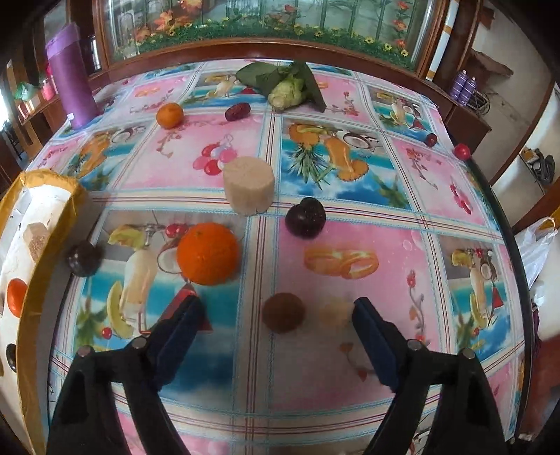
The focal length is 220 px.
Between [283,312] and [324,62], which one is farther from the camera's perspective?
[324,62]

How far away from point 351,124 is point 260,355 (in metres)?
0.265

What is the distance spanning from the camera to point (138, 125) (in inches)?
8.18

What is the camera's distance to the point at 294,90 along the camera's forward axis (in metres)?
0.209

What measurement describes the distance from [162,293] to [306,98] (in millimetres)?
269

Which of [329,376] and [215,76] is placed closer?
[329,376]

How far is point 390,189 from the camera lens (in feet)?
0.584

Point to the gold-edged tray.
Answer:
(56, 223)

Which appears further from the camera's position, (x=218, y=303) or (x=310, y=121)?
(x=310, y=121)

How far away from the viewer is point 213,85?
0.265m

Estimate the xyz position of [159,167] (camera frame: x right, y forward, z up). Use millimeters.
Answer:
(-108, 168, 68)

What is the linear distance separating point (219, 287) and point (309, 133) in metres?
0.180

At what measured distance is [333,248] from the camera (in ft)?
0.466

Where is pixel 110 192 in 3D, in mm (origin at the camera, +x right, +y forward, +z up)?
(-153, 151, 45)

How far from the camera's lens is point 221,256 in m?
0.106

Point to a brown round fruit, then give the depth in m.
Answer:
(283, 312), 0.119 m

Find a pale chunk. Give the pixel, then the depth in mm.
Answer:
(335, 313), 121 mm

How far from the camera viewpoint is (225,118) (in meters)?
0.214

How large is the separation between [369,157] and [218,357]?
222mm

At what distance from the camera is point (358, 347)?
11.1 centimetres
